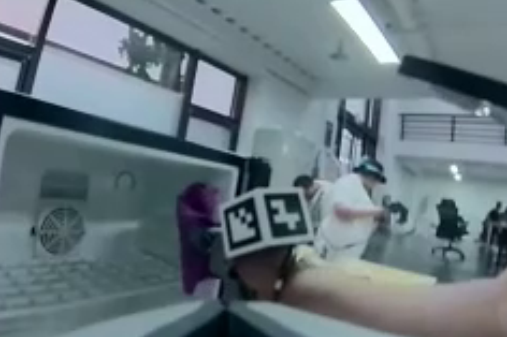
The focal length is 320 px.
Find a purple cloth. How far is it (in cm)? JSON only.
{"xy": [196, 211], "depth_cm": 45.5}
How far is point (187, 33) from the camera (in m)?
3.041
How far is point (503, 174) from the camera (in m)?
3.263
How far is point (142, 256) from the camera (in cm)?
52.1
